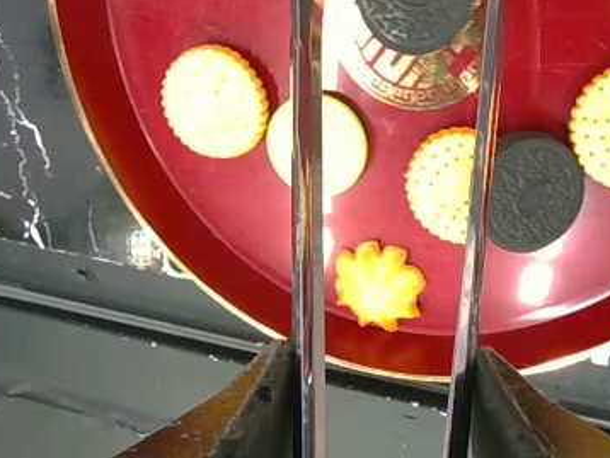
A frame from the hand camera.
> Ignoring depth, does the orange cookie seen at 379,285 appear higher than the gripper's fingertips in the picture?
Yes
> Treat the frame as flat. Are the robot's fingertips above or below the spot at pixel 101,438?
Above
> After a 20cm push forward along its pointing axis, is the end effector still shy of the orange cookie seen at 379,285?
No
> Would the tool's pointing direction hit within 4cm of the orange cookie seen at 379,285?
No
